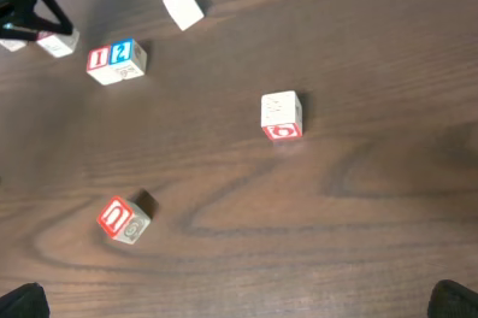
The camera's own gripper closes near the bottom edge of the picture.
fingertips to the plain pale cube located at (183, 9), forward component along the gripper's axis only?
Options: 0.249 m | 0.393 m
0.393 m
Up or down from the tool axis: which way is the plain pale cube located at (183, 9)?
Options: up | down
up
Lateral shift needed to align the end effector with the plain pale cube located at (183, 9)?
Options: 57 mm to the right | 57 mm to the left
57 mm to the left
